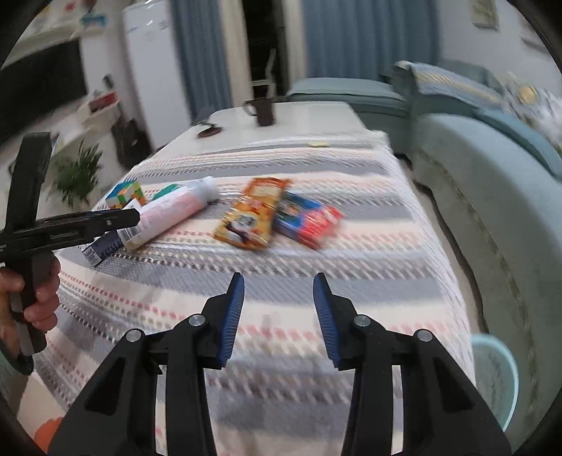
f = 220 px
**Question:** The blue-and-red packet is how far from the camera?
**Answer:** Somewhere near 25.5 cm.

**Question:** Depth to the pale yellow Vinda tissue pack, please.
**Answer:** I'd need a view that shows the pale yellow Vinda tissue pack, and this one doesn't.

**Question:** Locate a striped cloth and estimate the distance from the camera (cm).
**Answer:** <368, 246>, 24.0 cm

